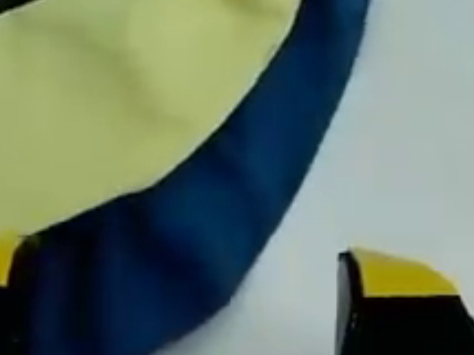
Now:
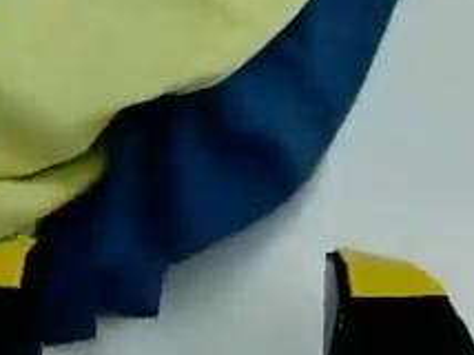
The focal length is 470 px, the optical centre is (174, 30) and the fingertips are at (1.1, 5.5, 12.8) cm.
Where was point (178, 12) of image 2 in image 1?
[112, 103]
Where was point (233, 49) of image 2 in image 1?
[169, 145]
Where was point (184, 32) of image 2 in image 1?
[118, 126]
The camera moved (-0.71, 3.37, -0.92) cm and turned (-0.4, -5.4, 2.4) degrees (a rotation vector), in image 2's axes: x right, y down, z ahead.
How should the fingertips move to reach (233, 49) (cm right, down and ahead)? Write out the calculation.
In image 1: (169, 145)
Lens distortion: small
With the camera's turn undone = (169, 145) rotated by (0.4, 5.4, -2.4) degrees = (218, 141)
Shift in y = 141 - 49 = 92 px
Pixels from centre = 141 - 30 = 111 px
Depth = (focal length × move down - pixels from centre × move ahead) / shift = (470 × 3.37 - 111 × (-0.92)) / 92 = (1583.9 - (-102.12)) / 92 = 1686.02 / 92 = 18.3 cm
Right of the camera = (x - centre x) × depth / focal length = (233 - 174) × 18.3 / 470 = 2.3 cm
Down from the camera = (y - centre y) × depth / focal length = (49 - 30) × 18.3 / 470 = 0.7 cm
Offset = (right, down, depth) - fingertips = (2.3, 0.7, 18.3) - (1.1, 5.5, 12.8) = (1.2, -4.8, 5.5) cm
Would the fingertips close on that exact spot? no
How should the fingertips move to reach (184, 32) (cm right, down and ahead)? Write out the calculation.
In image 1: (118, 126)
Lens distortion: small
With the camera's turn undone = (118, 126) rotated by (0.4, 5.4, -2.4) degrees = (167, 123)
Shift in y = 123 - 32 = 91 px
Pixels from centre = 123 - 30 = 93 px
Depth = (focal length × move down - pixels from centre × move ahead) / shift = (470 × 3.37 - 93 × (-0.92)) / 91 = (1583.9 - (-85.56)) / 91 = 1669.46 / 91 = 18.3 cm
Right of the camera = (x - centre x) × depth / focal length = (184 - 174) × 18.3 / 470 = 0.4 cm
Down from the camera = (y - centre y) × depth / focal length = (32 - 30) × 18.3 / 470 = 0.1 cm
Offset = (right, down, depth) - fingertips = (0.4, 0.1, 18.3) - (1.1, 5.5, 12.8) = (-0.7, -5.4, 5.5) cm
Would the fingertips close on that exact spot? no
